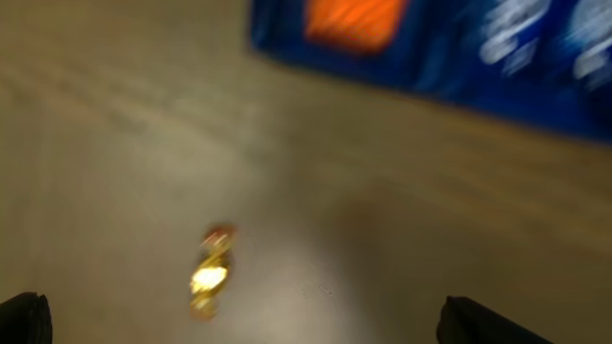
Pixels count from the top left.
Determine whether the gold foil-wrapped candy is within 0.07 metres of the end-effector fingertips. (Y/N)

N

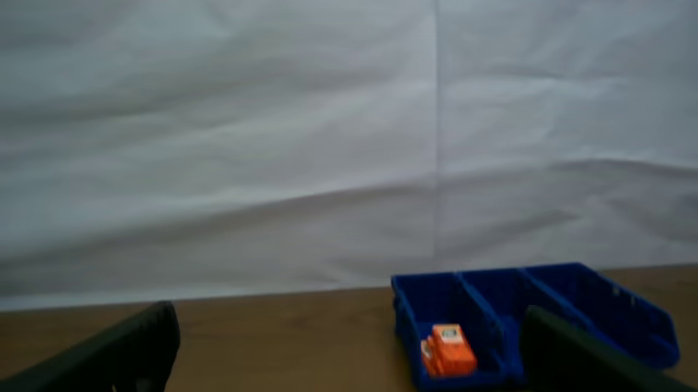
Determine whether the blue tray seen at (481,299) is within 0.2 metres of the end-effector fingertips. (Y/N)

N

